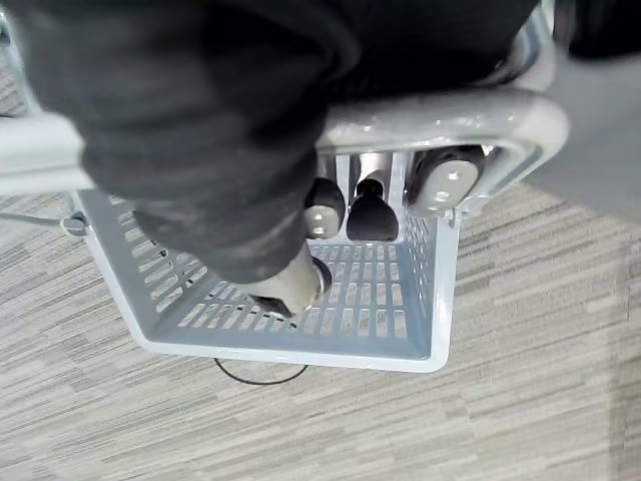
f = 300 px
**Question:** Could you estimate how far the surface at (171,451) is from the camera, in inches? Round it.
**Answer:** 40 in

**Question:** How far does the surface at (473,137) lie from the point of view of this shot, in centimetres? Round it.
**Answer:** 7 cm

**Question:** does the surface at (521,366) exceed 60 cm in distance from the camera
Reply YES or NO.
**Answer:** YES

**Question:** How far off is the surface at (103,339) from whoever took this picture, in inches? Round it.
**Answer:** 35 in

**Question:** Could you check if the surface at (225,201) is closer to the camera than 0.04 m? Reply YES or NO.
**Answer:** NO

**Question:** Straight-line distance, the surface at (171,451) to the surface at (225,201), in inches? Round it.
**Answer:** 49 in

